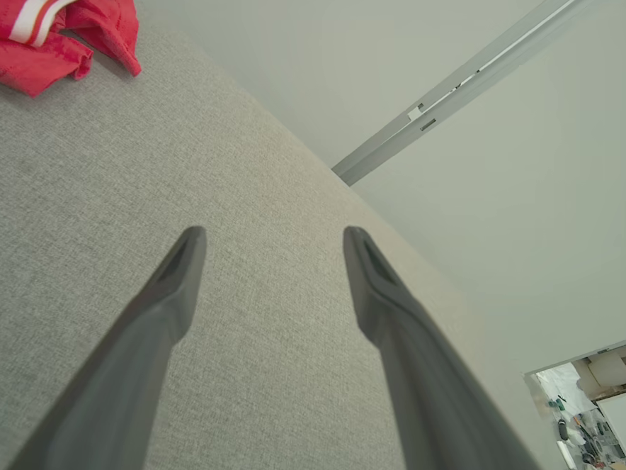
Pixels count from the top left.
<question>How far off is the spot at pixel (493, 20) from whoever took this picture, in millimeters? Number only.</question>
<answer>658</answer>
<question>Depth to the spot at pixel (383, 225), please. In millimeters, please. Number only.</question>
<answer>546</answer>
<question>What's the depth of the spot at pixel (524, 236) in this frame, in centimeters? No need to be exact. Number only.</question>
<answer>98</answer>
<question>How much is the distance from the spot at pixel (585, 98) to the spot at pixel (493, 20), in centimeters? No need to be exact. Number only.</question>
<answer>26</answer>
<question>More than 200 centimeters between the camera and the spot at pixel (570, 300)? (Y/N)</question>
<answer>N.</answer>
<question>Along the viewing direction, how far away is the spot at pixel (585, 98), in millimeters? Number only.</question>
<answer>748</answer>
